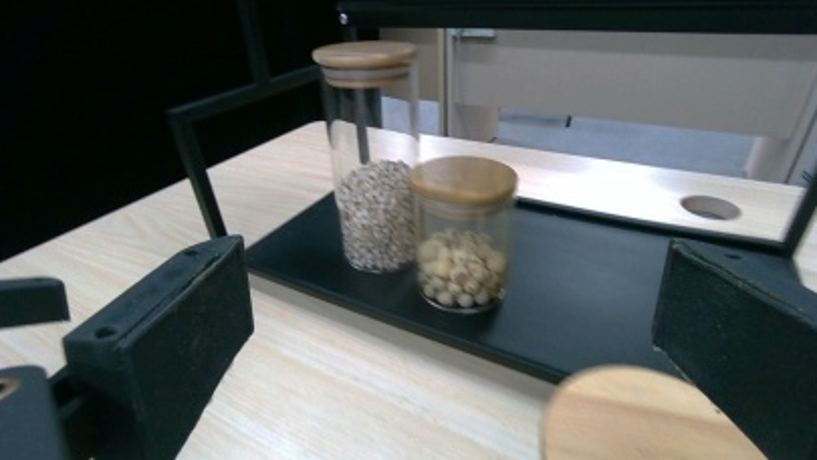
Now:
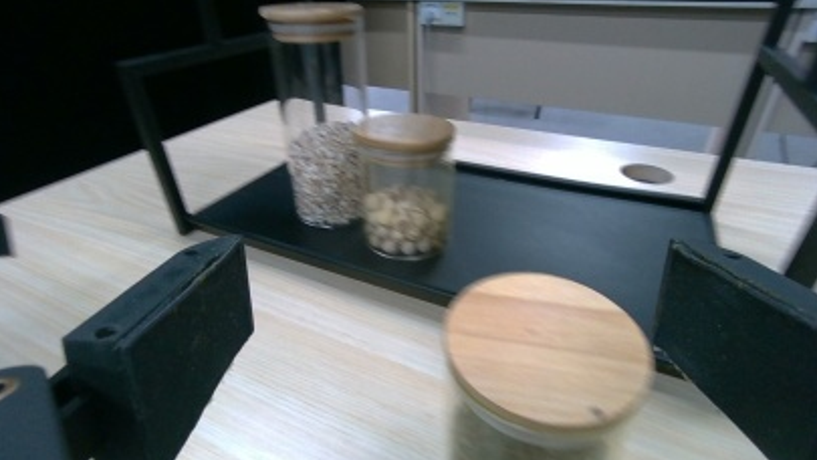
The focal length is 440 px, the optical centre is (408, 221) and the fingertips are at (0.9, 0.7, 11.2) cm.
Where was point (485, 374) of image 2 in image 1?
out of view
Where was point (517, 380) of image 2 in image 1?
out of view
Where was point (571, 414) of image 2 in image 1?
out of view
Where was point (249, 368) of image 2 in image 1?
[304, 437]
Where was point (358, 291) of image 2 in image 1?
[413, 347]
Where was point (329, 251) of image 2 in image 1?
[382, 302]
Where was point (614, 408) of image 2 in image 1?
out of view
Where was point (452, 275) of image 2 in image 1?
[513, 331]
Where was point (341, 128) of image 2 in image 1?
[392, 168]
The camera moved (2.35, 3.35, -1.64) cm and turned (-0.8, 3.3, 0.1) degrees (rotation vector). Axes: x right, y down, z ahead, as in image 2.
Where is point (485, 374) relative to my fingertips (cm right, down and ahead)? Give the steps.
Same point in image 1: out of view, so can't triangulate
Estimated depth ≈ 15.7 cm
Right of the camera = (x − centre x) × depth / focal length = (485 − 408) × 15.7 / 440 = 2.7 cm
Down from the camera = (y − centre y) × depth / focal length = (374 − 221) × 15.7 / 440 = 5.5 cm
From the fingertips = (right, down, depth) − fingertips = (2.7, 5.5, 15.7) − (0.9, 0.7, 11.2) = (1.8, 4.8, 4.5) cm
Would closing now pinch that exact spot? no
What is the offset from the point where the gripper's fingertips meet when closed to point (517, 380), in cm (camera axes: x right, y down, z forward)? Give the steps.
Same point in image 1: out of view, so can't triangulate
Estimated depth ≈ 15.5 cm
Right of the camera = (x − centre x) × depth / focal length = (517 − 408) × 15.5 / 440 = 3.8 cm
Down from the camera = (y − centre y) × depth / focal length = (380 − 221) × 15.5 / 440 = 5.6 cm
From the fingertips = (right, down, depth) − fingertips = (3.8, 5.6, 15.5) − (0.9, 0.7, 11.2) = (2.9, 4.9, 4.3) cm
Would closing now pinch that exact spot? no
